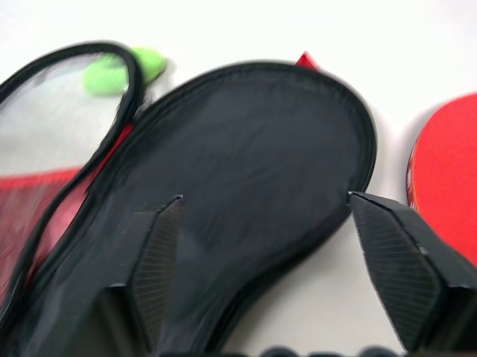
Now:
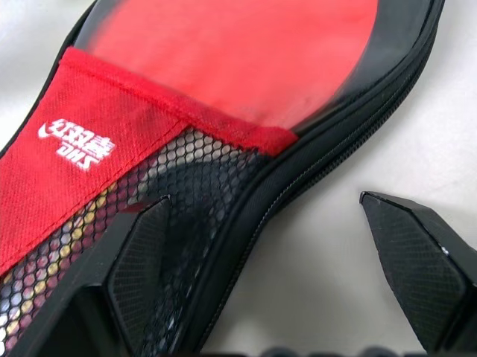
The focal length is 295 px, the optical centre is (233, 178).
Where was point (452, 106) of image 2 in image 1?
hidden
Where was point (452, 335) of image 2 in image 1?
on the gripper
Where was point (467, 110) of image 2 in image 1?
hidden
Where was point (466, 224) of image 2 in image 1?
hidden
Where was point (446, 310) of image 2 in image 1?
on the gripper
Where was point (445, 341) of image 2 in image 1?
on the gripper
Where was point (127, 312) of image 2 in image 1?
on the gripper
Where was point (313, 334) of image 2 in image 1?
out of view
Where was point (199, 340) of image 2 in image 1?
on the gripper
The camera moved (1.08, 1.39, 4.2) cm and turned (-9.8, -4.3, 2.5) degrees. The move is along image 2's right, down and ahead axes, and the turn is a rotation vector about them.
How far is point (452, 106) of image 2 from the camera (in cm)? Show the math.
Match in image 1: hidden, so can't triangulate
Estimated depth ≈ 11.6 cm
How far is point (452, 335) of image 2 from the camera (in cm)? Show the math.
Match in image 1: it moves with the camera, so can't triangulate
Estimated depth ≈ 6.3 cm
